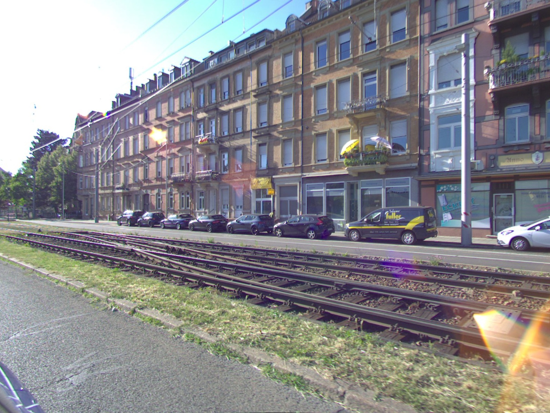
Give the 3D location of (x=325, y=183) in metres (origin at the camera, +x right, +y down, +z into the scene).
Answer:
(3.80, -1.67, 25.76)

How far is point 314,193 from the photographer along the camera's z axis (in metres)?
26.5

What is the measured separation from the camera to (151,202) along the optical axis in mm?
43340

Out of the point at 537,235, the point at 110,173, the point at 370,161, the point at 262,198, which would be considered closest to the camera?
the point at 537,235

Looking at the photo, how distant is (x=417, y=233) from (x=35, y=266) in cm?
1517

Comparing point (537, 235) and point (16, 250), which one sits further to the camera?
point (537, 235)

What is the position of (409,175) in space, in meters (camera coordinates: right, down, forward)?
(8.47, -1.90, 21.58)

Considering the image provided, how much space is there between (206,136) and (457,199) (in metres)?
23.3

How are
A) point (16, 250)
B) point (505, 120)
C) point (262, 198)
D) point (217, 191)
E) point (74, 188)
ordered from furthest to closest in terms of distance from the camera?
point (74, 188) > point (217, 191) > point (262, 198) > point (505, 120) > point (16, 250)

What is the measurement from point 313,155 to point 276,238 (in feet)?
28.1

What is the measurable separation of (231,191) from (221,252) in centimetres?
2188

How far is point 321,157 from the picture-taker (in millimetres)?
26219

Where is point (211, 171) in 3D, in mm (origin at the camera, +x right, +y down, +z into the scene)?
(-6557, -3525, 35464)

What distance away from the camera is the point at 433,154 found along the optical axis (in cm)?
2056

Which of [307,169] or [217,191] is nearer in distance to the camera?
[307,169]

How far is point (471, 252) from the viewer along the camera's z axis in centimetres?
1329

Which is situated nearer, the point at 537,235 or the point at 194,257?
the point at 194,257

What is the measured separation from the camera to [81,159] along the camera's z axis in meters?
59.4

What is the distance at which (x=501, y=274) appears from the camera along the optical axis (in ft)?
24.4

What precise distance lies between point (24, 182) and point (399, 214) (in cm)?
7445

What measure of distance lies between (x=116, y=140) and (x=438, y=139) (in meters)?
44.8

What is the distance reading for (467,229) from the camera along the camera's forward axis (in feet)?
63.1

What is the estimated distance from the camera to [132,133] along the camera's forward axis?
154ft
